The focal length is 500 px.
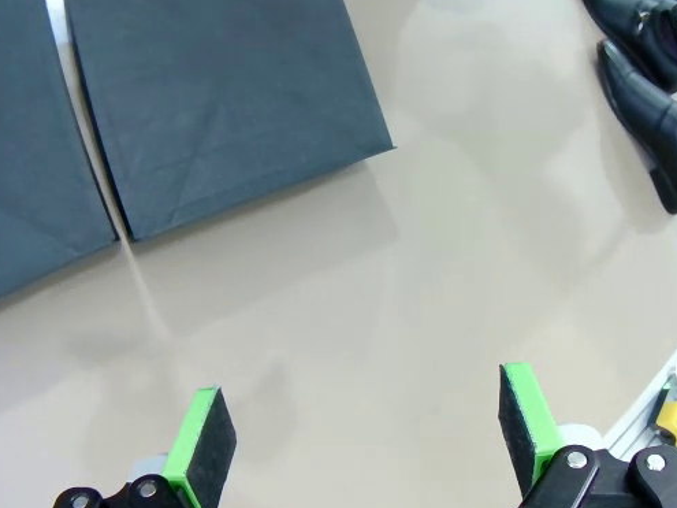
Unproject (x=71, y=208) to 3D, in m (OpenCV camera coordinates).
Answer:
(-0.176, -0.029, 0.294)

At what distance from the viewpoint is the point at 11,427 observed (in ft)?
0.996

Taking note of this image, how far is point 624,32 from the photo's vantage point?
2.024 ft

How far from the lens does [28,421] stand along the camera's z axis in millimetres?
310

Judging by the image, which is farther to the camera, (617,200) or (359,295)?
(617,200)

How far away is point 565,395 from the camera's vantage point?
1.541 ft

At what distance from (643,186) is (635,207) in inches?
1.80

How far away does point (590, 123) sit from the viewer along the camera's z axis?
0.578 metres

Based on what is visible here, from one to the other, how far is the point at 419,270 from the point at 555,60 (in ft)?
1.231

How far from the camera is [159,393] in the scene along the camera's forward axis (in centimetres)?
35.0

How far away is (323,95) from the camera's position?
0.370 metres

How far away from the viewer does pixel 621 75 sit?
1.896 feet

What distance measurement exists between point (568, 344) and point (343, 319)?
25.4cm

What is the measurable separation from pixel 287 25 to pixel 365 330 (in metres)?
0.256

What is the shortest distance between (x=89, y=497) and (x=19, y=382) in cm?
29.9

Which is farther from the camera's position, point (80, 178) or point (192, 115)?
point (192, 115)

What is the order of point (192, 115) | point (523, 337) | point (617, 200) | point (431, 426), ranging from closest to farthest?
1. point (192, 115)
2. point (431, 426)
3. point (523, 337)
4. point (617, 200)

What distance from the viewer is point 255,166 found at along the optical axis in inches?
13.71

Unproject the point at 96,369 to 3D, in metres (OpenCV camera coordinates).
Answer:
(-0.183, 0.086, 0.338)

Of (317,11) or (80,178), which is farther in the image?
(317,11)

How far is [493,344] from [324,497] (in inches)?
8.32

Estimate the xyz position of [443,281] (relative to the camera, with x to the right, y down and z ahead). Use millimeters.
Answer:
(97, 25, 451)

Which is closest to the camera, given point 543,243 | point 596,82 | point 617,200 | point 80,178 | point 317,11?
point 80,178
